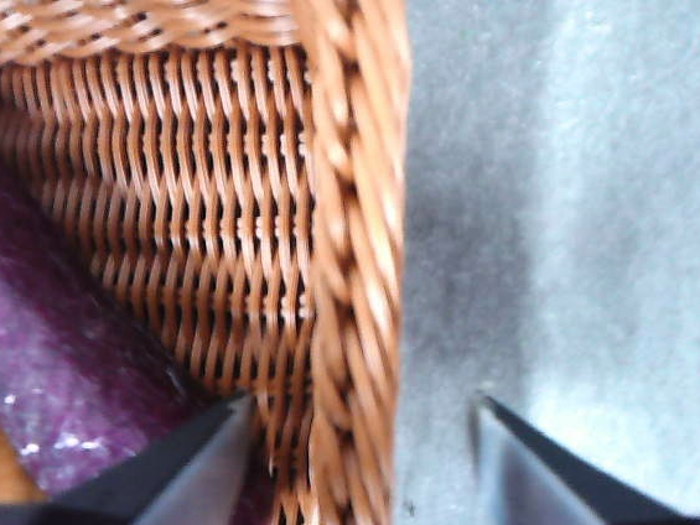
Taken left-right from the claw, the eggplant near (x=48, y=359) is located 7cm left.
